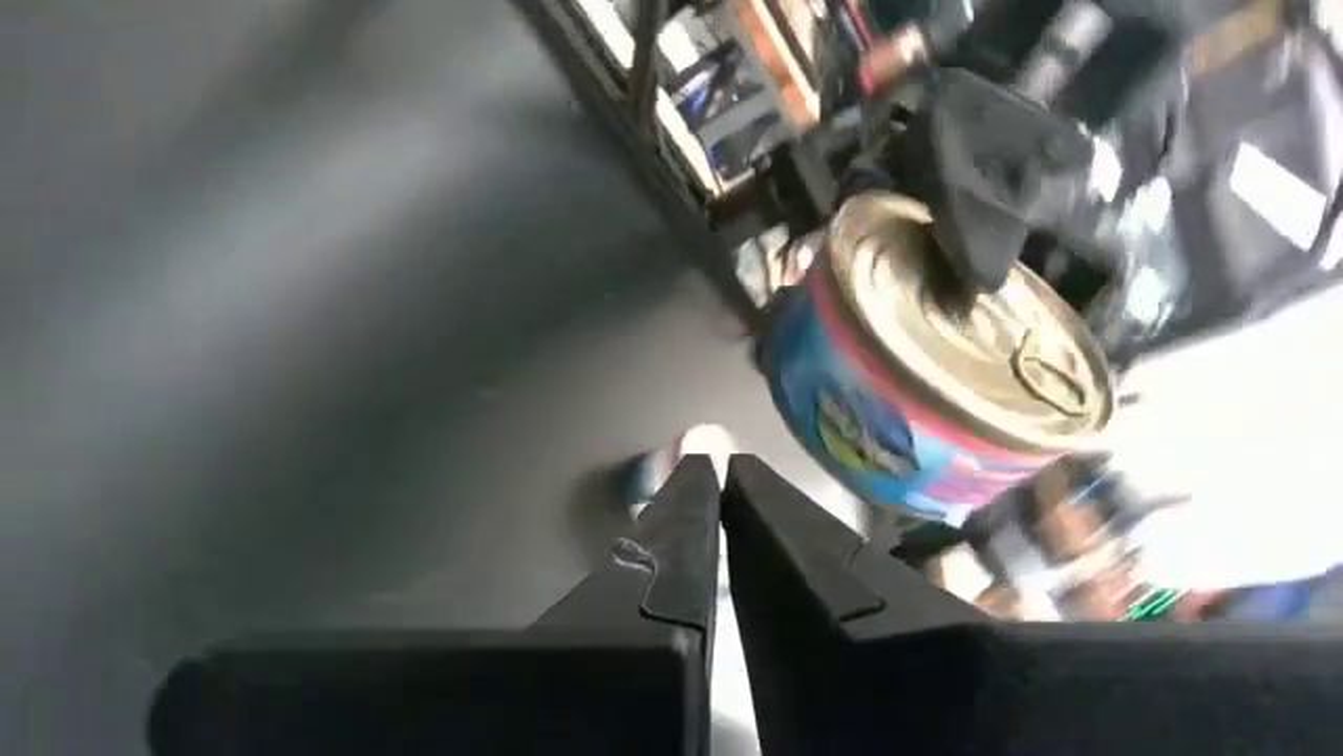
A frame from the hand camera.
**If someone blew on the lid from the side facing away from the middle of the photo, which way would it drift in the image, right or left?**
left

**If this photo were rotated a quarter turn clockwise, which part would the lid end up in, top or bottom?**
bottom

